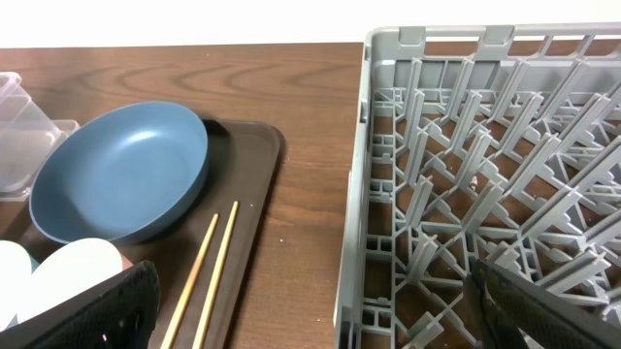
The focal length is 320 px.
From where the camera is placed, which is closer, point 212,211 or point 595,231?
point 595,231

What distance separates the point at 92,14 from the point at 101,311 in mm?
672

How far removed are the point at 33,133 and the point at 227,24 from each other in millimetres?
329

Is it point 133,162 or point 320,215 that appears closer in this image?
point 320,215

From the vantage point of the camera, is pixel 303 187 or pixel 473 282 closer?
pixel 473 282

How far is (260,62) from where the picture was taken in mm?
523

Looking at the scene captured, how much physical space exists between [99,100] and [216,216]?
12.97 inches

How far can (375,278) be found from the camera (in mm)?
289

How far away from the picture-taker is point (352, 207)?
0.769 ft

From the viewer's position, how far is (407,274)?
0.275m

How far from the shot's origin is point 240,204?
364 mm

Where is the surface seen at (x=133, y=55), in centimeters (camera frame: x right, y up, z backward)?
(-32.3, 21.8, -57.9)

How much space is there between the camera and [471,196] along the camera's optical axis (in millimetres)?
329

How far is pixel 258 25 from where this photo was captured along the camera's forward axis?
1.739ft

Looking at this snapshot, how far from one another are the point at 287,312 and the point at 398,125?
258 mm

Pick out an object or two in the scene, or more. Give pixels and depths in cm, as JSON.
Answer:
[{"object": "grey rack", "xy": [485, 145], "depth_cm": 27.9}]

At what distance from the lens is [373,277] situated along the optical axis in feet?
0.951

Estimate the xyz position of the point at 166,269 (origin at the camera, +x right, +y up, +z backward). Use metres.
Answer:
(-0.146, -0.100, -0.324)
